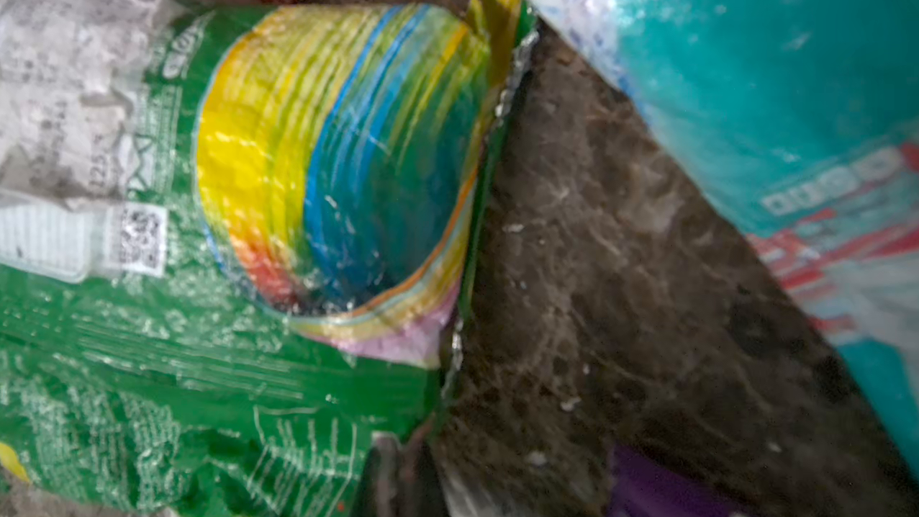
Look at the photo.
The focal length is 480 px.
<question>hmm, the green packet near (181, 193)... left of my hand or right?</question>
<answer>Left.</answer>
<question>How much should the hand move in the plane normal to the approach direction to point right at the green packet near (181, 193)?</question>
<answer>Left 35 mm, then up 54 mm.</answer>
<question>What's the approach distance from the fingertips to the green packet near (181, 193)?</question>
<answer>5 mm.</answer>
